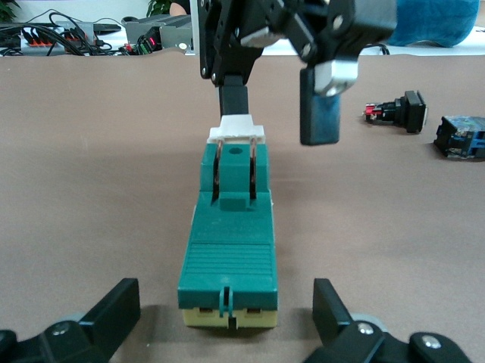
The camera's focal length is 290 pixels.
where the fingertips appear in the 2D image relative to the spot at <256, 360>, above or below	above
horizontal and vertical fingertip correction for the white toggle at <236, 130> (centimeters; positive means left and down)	[-0.5, -9.6]
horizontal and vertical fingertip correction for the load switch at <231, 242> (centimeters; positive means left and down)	[-0.4, -3.6]
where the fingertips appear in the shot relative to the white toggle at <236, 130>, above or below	below
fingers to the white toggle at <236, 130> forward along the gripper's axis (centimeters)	4.8
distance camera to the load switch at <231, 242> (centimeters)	14.3
